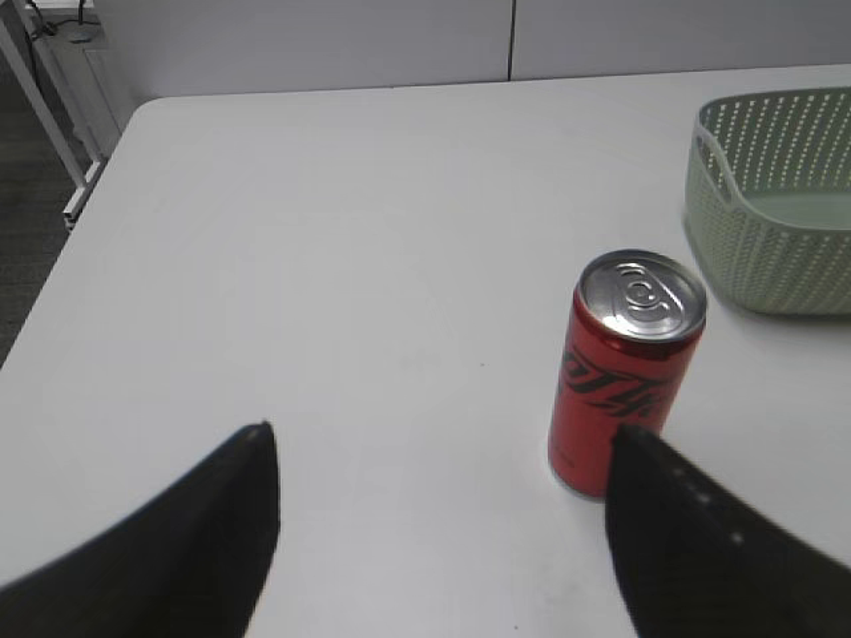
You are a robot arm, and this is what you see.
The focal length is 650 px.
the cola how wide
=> My estimate is 5.2 cm.
